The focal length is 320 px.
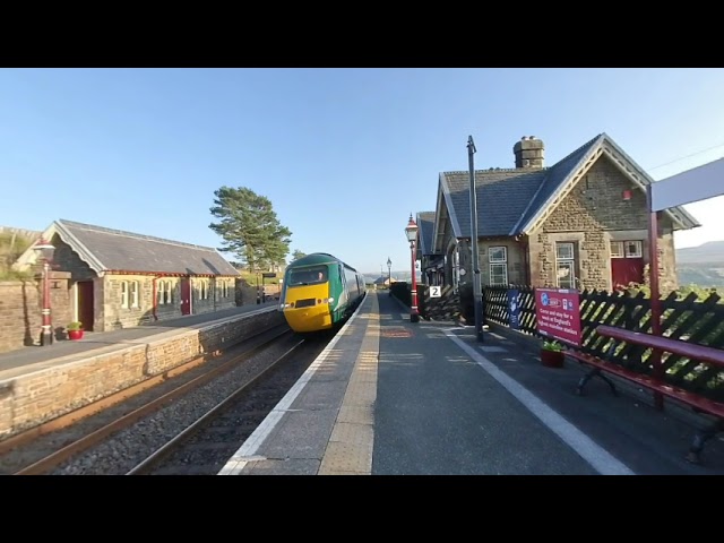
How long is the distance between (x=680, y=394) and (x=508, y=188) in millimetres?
15930

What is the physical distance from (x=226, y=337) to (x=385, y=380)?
1180cm

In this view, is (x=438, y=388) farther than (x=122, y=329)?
No

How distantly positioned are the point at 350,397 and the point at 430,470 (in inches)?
84.4

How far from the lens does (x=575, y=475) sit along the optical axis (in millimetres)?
2992

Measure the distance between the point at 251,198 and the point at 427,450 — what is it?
1917 inches

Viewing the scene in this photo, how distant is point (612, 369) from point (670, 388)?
2.64ft

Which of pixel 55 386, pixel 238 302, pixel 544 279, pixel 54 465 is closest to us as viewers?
pixel 54 465

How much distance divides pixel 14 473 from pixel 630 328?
9.94m

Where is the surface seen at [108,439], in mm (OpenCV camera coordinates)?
(-4609, 3049, 5812)

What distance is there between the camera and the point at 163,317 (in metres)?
20.0

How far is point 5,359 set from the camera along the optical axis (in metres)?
9.77

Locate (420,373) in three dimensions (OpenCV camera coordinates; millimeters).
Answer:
(1163, 2044, 6395)

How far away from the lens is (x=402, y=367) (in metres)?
6.91

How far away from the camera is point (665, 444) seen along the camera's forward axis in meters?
3.54

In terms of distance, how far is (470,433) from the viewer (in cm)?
383

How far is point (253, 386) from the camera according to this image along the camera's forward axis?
867 centimetres

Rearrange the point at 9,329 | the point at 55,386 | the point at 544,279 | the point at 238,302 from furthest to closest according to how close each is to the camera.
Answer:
the point at 238,302 > the point at 544,279 > the point at 9,329 > the point at 55,386

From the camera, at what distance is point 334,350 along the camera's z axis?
8.57 meters

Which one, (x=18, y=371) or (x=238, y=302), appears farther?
(x=238, y=302)

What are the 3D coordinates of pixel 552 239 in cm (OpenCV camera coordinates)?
(896, -152, 1505)

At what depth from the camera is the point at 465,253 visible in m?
15.4

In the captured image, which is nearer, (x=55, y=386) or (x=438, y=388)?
(x=438, y=388)
